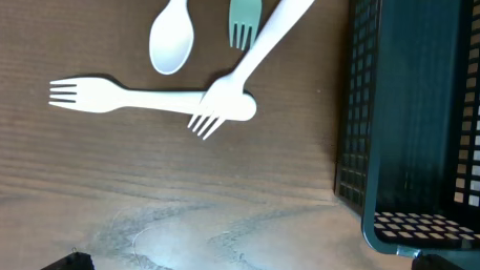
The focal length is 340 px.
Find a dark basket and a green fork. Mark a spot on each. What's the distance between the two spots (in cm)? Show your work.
Dark basket: at (447, 224), depth ≈ 26.8 cm
Green fork: at (247, 4), depth ≈ 27.4 cm
Gap in the image plane ≈ 23.7 cm
Depth gap = 27.4 − 26.8 = 0.6 cm
Straight-line distance = √(gap in the image plane² + depth gap²) = √(23.7² + 0.6²) = 23.7 cm
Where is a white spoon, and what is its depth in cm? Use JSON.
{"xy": [170, 35], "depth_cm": 26.4}
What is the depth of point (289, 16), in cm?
27.9
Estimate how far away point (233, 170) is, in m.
0.29
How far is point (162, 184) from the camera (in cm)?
27.8
